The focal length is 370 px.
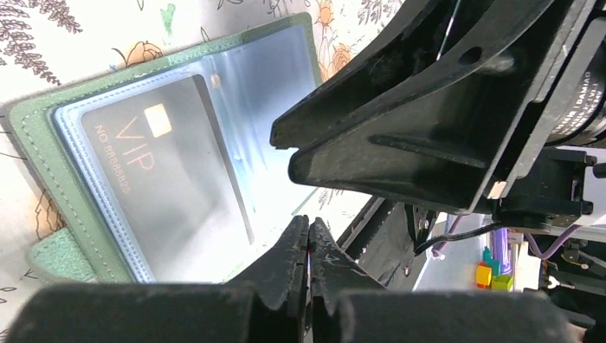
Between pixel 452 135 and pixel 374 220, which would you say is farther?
pixel 374 220

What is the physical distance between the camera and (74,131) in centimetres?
12.4

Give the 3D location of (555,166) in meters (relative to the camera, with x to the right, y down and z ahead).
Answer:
(0.251, -0.005, 0.360)

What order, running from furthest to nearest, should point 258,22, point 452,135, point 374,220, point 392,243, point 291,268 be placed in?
point 392,243
point 374,220
point 258,22
point 452,135
point 291,268

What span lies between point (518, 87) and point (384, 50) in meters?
0.059

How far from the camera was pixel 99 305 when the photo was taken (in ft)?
0.109

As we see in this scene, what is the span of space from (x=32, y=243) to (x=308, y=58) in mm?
171

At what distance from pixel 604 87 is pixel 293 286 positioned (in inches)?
6.61

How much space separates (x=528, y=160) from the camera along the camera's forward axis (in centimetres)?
15.5

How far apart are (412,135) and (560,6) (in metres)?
0.064

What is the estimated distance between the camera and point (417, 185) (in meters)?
0.162

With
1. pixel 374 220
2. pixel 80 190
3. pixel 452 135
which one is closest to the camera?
pixel 80 190

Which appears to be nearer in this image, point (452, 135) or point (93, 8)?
point (93, 8)

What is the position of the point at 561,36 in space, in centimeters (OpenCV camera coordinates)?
(8.7, -4.5, 12.2)

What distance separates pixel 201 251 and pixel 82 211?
57 millimetres

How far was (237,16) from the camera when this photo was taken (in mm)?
182

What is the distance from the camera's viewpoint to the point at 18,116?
113 mm

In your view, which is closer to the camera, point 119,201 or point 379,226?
point 119,201

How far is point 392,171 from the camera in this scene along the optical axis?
6.17 inches

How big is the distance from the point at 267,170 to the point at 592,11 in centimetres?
15.2

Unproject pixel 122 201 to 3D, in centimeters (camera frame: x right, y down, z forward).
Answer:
(-6.5, 1.1, 13.6)

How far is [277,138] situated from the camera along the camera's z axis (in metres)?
0.176

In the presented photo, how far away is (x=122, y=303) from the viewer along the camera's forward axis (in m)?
0.033
